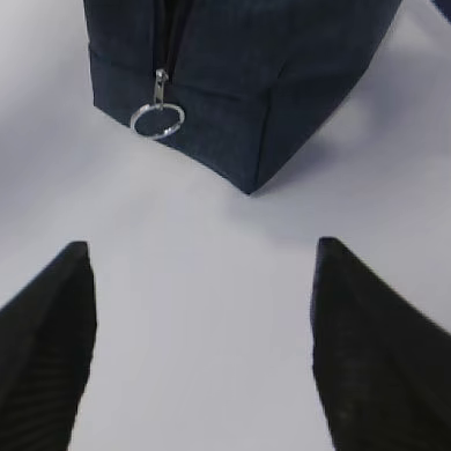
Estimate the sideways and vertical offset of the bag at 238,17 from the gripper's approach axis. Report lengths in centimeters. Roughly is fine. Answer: 2 centimeters right, 3 centimeters up.
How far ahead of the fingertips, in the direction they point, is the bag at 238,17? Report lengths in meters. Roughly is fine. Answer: 0.13 meters.
